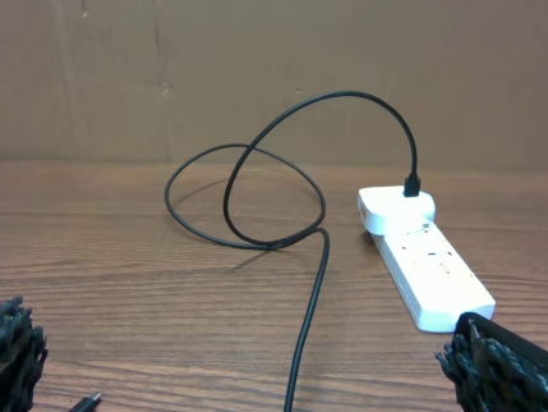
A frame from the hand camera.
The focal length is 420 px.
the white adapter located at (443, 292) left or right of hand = right
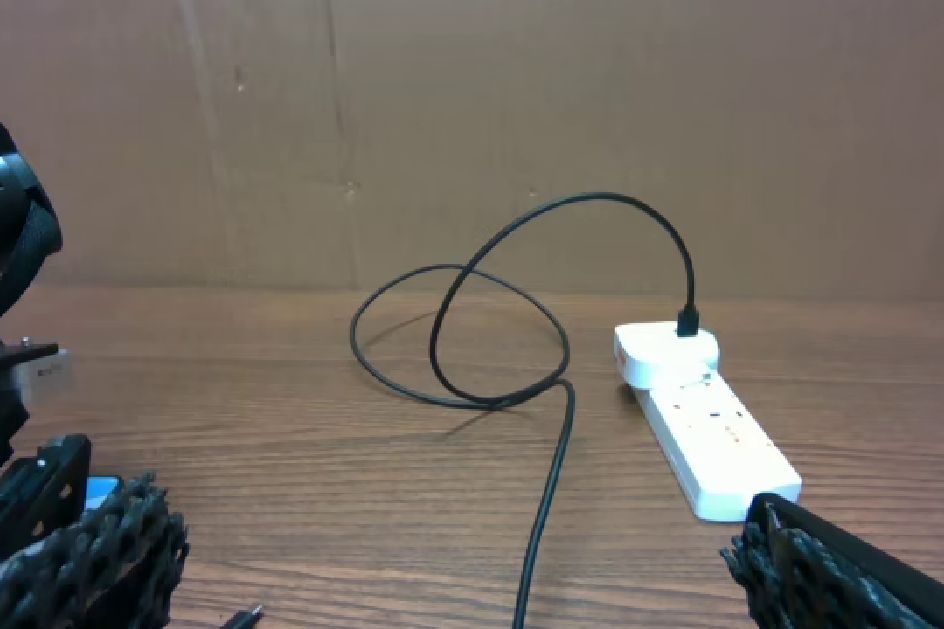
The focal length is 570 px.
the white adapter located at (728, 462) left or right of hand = right
